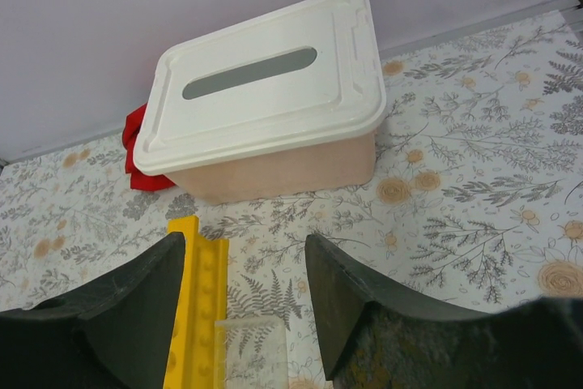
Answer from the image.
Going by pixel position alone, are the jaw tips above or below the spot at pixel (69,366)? Above.
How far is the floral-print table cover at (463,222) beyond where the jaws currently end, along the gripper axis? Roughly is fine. Approximately 15 cm.
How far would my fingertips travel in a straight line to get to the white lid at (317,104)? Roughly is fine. Approximately 24 cm.
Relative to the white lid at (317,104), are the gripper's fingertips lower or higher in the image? Lower.
